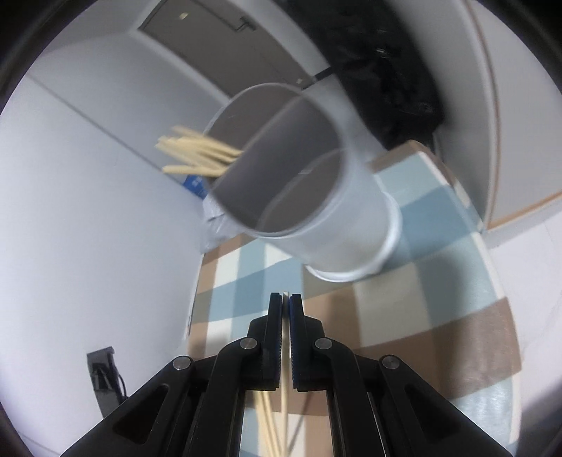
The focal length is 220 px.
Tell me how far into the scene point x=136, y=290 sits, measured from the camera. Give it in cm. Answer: Approx. 86.9 cm
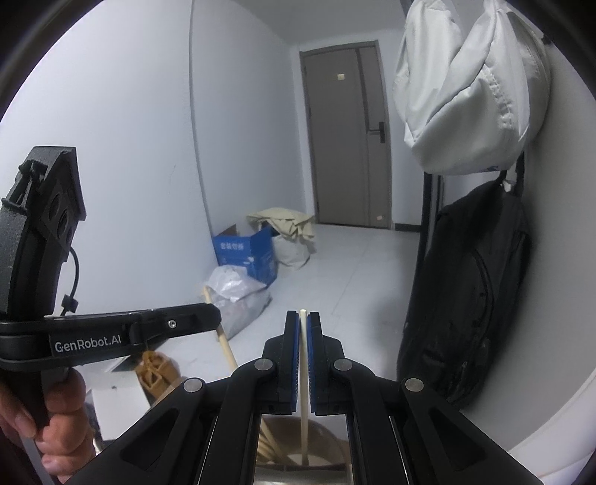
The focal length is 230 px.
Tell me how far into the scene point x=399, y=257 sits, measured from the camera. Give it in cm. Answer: Approx. 168.5 cm
